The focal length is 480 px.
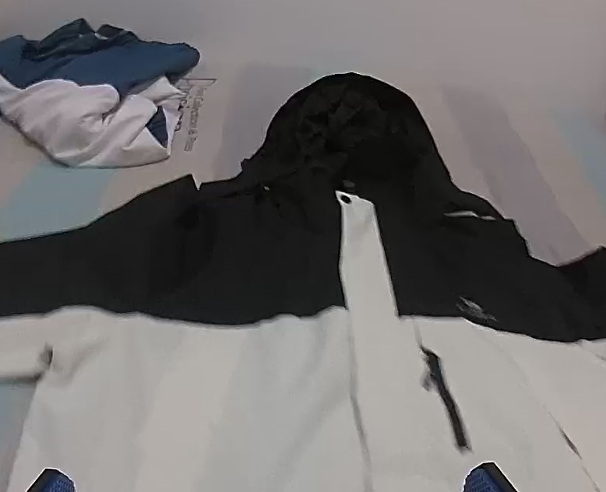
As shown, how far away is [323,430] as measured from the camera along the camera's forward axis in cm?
34.4

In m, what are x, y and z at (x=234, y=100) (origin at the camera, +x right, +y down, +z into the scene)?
(-0.122, -0.276, 0.856)

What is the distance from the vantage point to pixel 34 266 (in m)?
0.459

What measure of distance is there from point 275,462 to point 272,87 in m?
0.760

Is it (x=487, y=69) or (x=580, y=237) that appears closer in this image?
(x=580, y=237)

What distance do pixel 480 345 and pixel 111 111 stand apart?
2.060ft

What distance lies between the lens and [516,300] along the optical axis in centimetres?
51.0

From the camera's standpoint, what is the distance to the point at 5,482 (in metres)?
0.272

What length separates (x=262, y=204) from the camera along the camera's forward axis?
0.566 meters

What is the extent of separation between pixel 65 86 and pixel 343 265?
1.887ft

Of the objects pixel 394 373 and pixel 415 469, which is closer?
pixel 415 469

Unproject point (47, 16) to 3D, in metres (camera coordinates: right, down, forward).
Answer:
(-0.568, -0.572, 0.909)

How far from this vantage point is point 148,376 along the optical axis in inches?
14.05

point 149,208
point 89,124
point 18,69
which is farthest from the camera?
point 18,69

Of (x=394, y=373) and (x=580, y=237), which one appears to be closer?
(x=394, y=373)

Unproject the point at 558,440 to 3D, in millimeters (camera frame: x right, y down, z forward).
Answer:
(227, 156, 346)

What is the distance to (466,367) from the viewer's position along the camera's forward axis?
411 millimetres

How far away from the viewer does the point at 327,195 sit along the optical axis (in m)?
0.584

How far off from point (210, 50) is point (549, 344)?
0.912 m

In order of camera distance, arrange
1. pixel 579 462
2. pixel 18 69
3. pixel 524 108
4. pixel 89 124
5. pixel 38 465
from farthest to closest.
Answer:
1. pixel 524 108
2. pixel 18 69
3. pixel 89 124
4. pixel 579 462
5. pixel 38 465

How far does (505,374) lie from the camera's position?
406 millimetres

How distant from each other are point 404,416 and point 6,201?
0.595m

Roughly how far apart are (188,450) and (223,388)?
0.210ft
